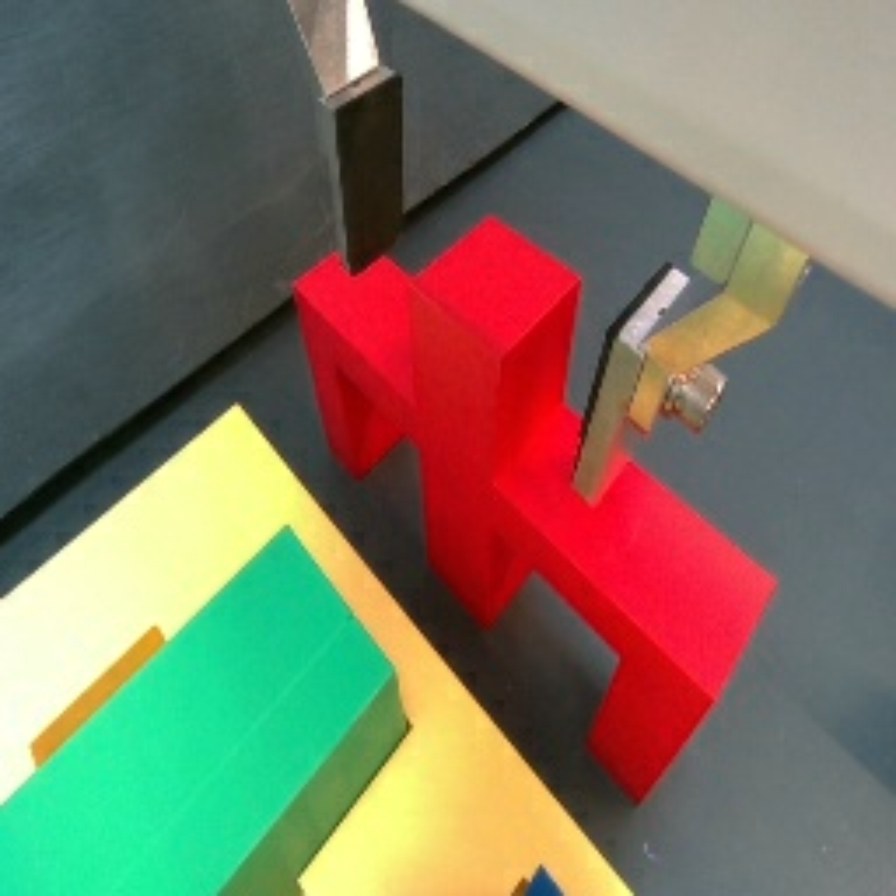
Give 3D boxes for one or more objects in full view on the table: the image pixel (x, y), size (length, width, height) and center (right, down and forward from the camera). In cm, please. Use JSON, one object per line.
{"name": "red block", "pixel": [463, 358], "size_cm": [15.0, 3.1, 10.0], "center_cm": [1.3, 0.4, 16.9]}

